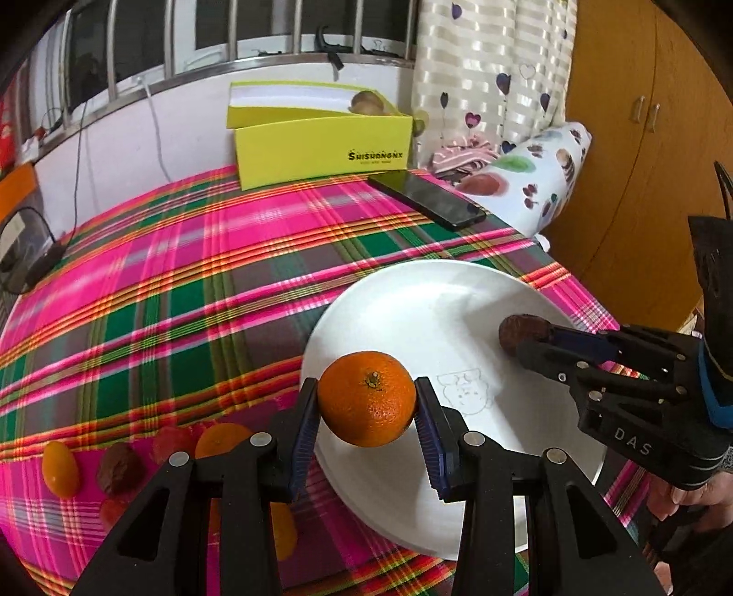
Okay, how far behind the spot at (516, 383) does the spot at (281, 154) sit? (Unit: centimetres) Roughly is fine. Answer in a sentence.
From the camera, the spot at (281, 154) is more distant than the spot at (516, 383) by 17 cm.
